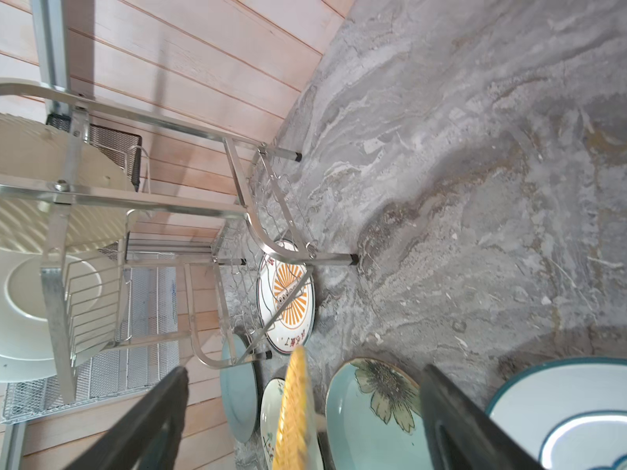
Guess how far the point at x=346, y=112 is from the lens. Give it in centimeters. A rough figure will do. ~42cm
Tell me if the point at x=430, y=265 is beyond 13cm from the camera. yep
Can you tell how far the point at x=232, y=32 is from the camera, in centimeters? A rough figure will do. ~43cm
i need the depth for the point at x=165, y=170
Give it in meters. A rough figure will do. ~0.65m
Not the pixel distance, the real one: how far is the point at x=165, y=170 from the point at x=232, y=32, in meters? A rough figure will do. ~0.36m
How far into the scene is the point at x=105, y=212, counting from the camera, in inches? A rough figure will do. ~10in
